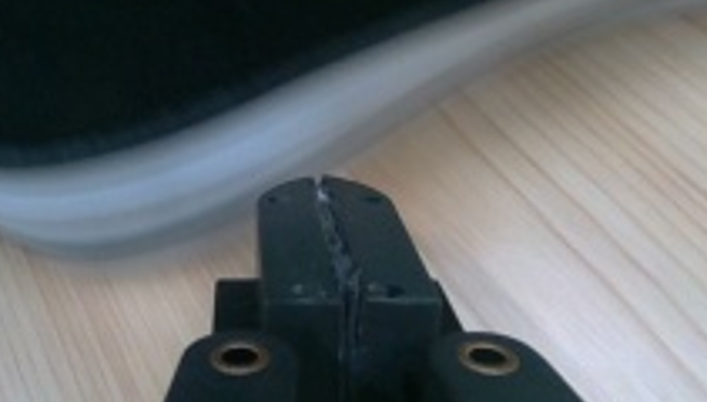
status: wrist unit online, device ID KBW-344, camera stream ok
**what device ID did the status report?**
KBW-344

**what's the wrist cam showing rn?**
A black gripper over a light wood-grain surface, with a blurry dark object edged by a curved pale band behind it.

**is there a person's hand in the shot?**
No, no hand visible.

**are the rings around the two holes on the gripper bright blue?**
No, they're brass-coloured.

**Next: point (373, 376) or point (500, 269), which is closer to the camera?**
Point (373, 376).

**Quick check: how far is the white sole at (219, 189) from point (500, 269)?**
2 inches.

